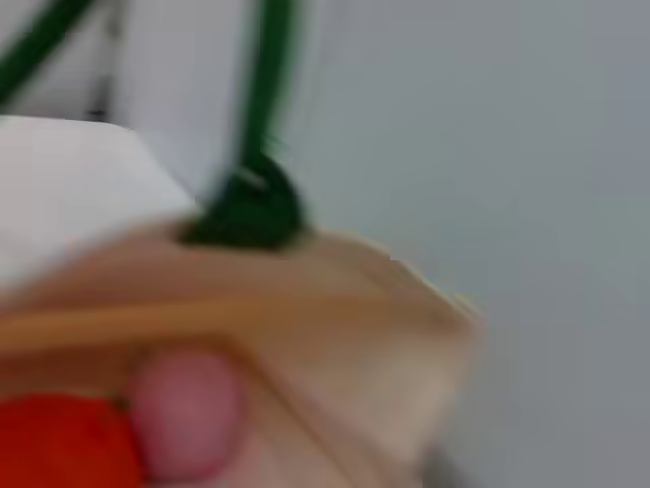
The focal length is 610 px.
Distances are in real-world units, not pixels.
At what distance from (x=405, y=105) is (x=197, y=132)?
11.21 inches

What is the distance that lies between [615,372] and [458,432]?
0.115 m

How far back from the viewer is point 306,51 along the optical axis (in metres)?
0.479

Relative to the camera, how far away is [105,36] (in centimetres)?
72.0

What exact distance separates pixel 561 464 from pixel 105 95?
2.138 ft

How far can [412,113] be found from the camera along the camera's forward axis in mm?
396

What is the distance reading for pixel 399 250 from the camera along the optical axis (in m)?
0.417

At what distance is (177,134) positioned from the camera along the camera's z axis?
650 mm

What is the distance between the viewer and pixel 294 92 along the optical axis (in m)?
0.496

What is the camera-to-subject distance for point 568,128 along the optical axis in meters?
0.317

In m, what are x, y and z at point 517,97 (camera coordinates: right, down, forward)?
(0.101, -0.080, 0.336)

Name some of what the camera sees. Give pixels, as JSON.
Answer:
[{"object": "pink peach", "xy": [188, 412]}]

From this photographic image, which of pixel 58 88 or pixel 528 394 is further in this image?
pixel 58 88

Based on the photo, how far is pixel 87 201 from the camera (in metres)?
0.536

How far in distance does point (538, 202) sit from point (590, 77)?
68 millimetres

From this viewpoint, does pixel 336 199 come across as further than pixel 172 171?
No

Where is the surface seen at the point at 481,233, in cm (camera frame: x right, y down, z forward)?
(8.9, -0.7, 36.5)

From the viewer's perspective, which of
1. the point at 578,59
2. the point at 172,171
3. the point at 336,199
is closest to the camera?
the point at 578,59
